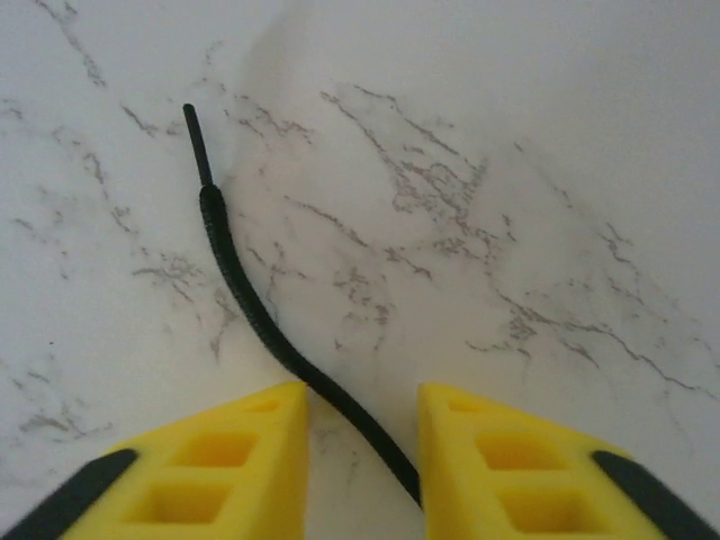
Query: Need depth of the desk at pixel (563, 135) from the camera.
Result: around 9.2 centimeters
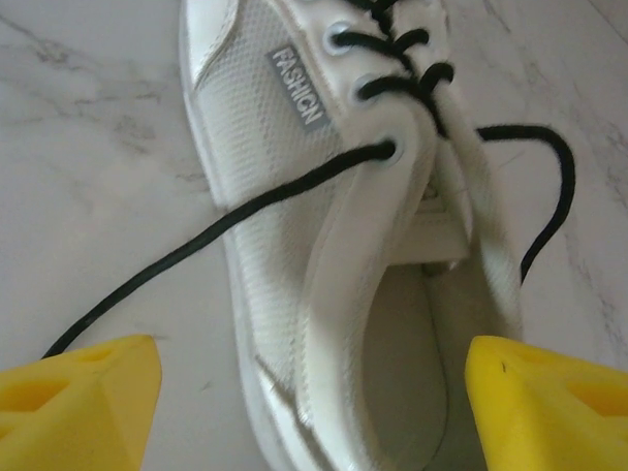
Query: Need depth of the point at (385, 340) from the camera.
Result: around 16.5 centimeters
